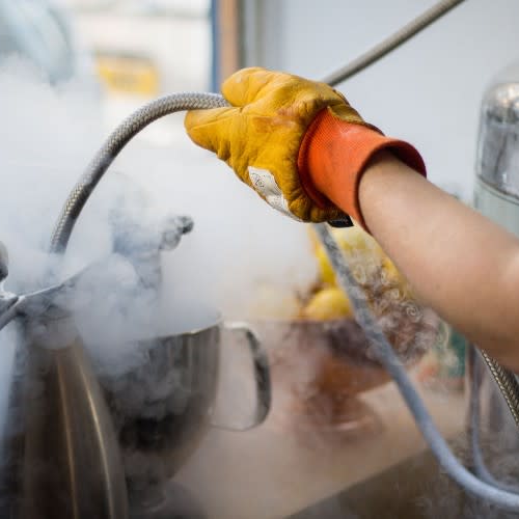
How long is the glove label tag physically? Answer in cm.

6.2 centimeters

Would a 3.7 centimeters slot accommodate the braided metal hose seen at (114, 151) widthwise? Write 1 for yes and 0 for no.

1

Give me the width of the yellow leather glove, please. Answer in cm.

14.8 centimeters

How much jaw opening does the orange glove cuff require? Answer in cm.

10.0 centimeters

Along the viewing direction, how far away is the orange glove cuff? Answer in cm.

104.9 centimeters

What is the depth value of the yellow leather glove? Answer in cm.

111.4 centimeters

